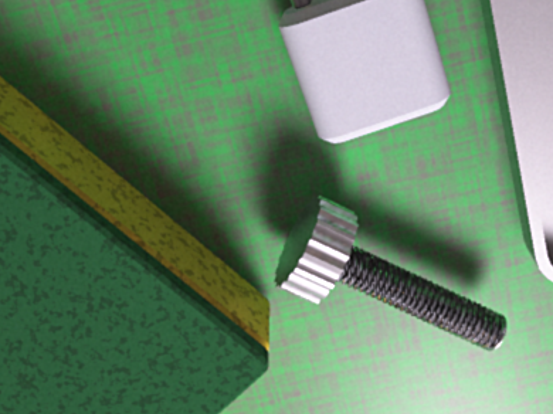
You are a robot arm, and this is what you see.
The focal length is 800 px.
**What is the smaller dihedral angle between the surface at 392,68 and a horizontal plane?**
0°.

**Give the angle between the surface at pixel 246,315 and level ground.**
89°.

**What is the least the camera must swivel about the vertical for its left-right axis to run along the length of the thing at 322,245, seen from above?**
27°.

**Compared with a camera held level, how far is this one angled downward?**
66°.

